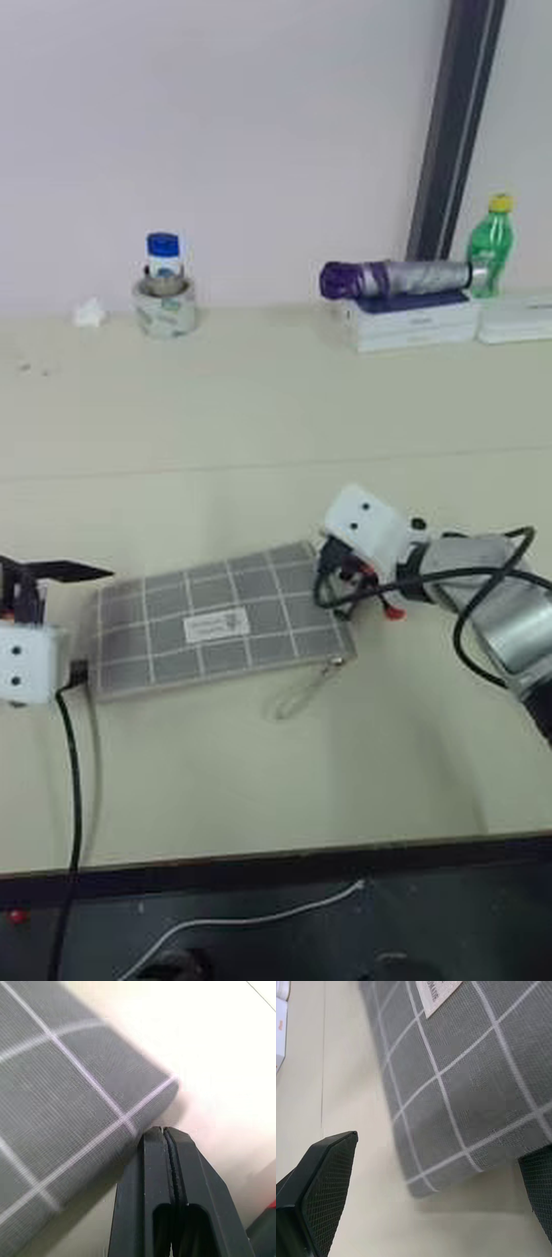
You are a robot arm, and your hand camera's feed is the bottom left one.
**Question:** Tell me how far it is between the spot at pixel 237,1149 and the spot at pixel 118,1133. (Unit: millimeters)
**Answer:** 65 mm

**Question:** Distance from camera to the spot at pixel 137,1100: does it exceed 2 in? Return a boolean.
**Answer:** true

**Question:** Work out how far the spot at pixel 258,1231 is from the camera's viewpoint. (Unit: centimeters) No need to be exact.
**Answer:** 9 cm

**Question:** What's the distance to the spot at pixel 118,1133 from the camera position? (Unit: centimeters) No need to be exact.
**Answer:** 8 cm

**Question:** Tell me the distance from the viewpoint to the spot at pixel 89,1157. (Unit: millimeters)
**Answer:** 71 mm

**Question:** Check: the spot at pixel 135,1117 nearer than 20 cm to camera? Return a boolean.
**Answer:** true

